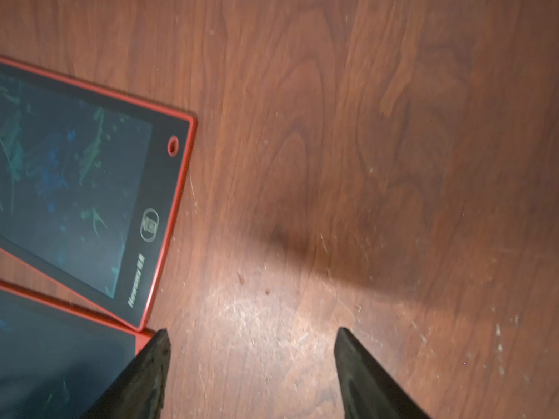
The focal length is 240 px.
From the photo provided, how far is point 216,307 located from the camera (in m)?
0.151

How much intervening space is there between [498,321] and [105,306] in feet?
0.777

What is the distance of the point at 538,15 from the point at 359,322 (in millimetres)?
158

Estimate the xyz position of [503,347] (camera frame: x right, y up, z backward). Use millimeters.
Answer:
(109, -63, -129)

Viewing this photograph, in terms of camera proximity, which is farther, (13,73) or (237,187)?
(13,73)

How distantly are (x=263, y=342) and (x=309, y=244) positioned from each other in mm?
64

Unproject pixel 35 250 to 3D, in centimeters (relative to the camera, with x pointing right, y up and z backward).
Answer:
(-19.4, -3.1, -17.2)

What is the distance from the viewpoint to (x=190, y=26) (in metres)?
0.141

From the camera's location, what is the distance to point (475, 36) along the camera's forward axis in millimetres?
123

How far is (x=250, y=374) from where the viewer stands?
0.150 meters

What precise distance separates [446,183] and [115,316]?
0.726 ft

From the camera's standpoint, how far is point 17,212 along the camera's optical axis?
173 mm

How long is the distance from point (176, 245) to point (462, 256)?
16.1 cm

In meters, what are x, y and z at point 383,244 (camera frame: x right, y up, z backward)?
(0.054, -0.017, -0.134)

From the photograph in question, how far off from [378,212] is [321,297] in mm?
54

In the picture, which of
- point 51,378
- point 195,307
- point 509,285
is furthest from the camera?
point 51,378

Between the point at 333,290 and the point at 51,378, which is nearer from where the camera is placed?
the point at 333,290

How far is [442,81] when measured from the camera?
0.412 ft

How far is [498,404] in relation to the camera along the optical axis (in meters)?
0.131

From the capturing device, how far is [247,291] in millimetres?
147

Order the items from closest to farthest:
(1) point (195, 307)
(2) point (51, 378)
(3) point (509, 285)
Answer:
(3) point (509, 285) → (1) point (195, 307) → (2) point (51, 378)

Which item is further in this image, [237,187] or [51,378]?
[51,378]

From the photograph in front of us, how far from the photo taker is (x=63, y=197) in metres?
0.165
